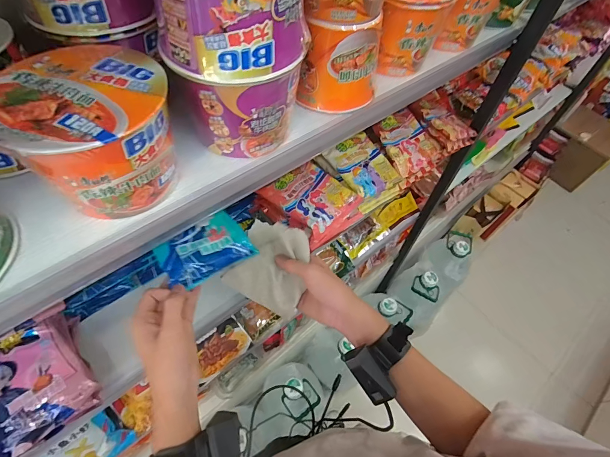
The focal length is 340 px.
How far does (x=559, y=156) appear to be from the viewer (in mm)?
2124

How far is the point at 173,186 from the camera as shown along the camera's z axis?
0.36m

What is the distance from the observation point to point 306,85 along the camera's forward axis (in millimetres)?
443

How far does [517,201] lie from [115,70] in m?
1.97

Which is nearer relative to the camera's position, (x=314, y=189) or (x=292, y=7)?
(x=292, y=7)

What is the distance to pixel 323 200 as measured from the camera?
607 mm

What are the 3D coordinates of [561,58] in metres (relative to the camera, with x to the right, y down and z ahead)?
(0.779, -0.516, 1.022)

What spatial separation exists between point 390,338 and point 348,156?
381 mm

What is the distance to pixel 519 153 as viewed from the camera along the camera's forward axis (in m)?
1.76

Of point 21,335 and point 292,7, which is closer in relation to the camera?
point 292,7

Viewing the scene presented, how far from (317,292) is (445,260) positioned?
114.9 cm

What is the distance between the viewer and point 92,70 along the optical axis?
30.2 cm

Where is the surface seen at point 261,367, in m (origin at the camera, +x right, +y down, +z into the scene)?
(-0.141, 0.451, 1.091)

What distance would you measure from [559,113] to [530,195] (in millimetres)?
494

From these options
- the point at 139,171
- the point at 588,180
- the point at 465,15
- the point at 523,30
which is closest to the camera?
the point at 139,171

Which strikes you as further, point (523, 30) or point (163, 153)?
point (523, 30)

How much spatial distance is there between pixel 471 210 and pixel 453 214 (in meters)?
0.29

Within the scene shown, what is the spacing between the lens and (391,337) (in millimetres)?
434

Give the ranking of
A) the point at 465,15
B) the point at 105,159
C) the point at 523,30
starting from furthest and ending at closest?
1. the point at 523,30
2. the point at 465,15
3. the point at 105,159

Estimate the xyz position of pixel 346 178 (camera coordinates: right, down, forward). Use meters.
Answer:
(0.081, -0.098, 0.656)

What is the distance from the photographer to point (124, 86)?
293 mm

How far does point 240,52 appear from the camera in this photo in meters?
0.29

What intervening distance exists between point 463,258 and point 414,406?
3.852 feet
